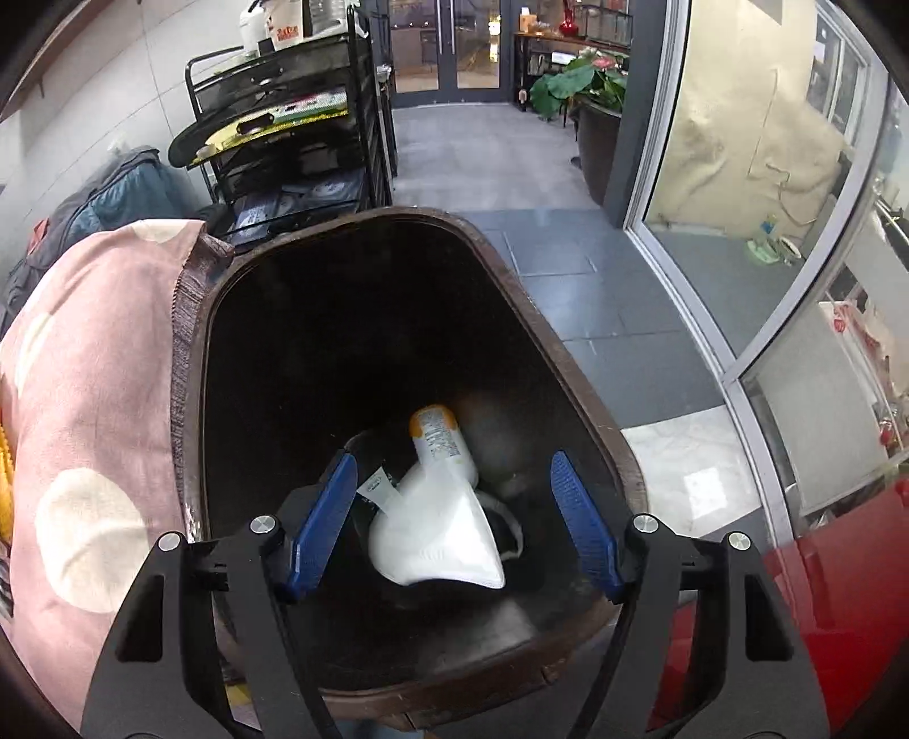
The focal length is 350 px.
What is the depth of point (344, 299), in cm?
29.2
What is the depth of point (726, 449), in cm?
75.2
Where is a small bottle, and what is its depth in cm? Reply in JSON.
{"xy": [437, 437], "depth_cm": 40.6}
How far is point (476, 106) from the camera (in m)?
3.114
